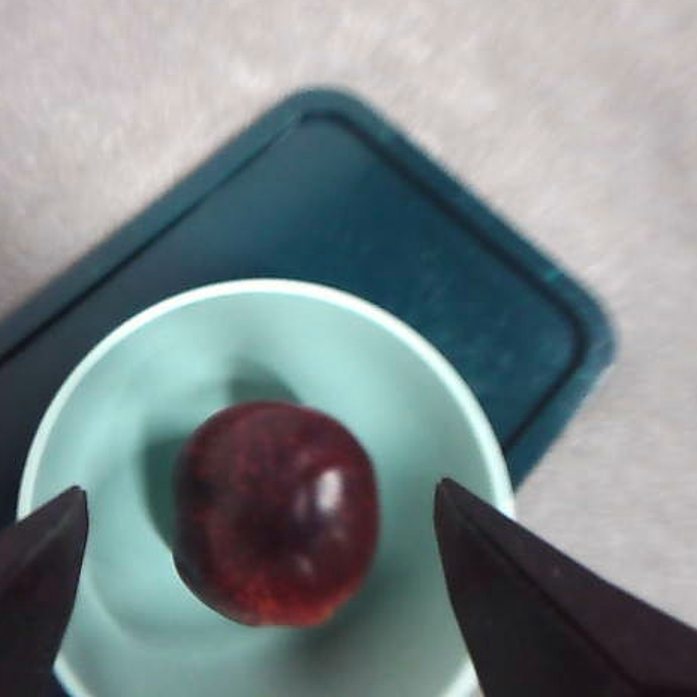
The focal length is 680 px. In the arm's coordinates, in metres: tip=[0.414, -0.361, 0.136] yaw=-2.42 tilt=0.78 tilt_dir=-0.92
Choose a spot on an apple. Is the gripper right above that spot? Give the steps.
Apple: pixel (274, 480)
Going straight down, the gripper lands at: (253, 541)
Offset right in the image ≈ 0.005 m
Offset up in the image ≈ 0.015 m
Image right, in the arm's axes = (cos(yaw), sin(yaw)) = (cos(-2.42), sin(-2.42)) = (-0.751, -0.661)
Image up, in the arm's axes = (-sin(yaw), cos(yaw)) = (0.661, -0.751)
Move = offset right × image right + offset up × image up = 0.005 × (-0.751, -0.661) + 0.015 × (0.661, -0.751) = (0.006, -0.015) m
Goal = tip + move = (0.414, -0.361) + (0.006, -0.015) = (0.420, -0.376) m
Length of the move = √(0.006² + (-0.015)²) = 0.016 m
Lined up (within 0.02 m)? 0.016 < 0.02, so yes
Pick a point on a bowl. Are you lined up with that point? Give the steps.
Bowl: pixel (217, 346)
Going straight down, the gripper lands at: (253, 541)
Offset right in the image ≈ -0.010 m
Offset up in the image ≈ 0.061 m
Image right, in the arm's axes = (cos(yaw), sin(yaw)) = (cos(-2.42), sin(-2.42)) = (-0.751, -0.661)
Image up, in the arm's axes = (-sin(yaw), cos(yaw)) = (0.661, -0.751)
Move = offset right × image right + offset up × image up = -0.010 × (-0.751, -0.661) + 0.061 × (0.661, -0.751) = (0.048, -0.039) m
Goal = tip + move = (0.414, -0.361) + (0.048, -0.039) = (0.462, -0.400) m
Length of the move = √(0.048² + (-0.039)²) = 0.062 m
Lined up (within 0.02 m)? 0.062 ≥ 0.02, so no
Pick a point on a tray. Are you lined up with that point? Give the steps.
Tray: pixel (320, 195)
Going straight down, the gripper lands at: (253, 541)
Offset right in the image ≈ 0.028 m
Offset up in the image ≈ 0.136 m
Image right, in the arm's axes = (cos(yaw), sin(yaw)) = (cos(-2.42), sin(-2.42)) = (-0.751, -0.661)
Image up, in the arm's axes = (-sin(yaw), cos(yaw)) = (0.661, -0.751)
Move = offset right × image right + offset up × image up = 0.028 × (-0.751, -0.661) + 0.136 × (0.661, -0.751) = (0.069, -0.121) m
Goal = tip + move = (0.414, -0.361) + (0.069, -0.121) = (0.483, -0.482) m
Length of the move = √(0.069² + (-0.121)²) = 0.139 m
Lined up (within 0.02 m)? 0.139 ≥ 0.02, so no
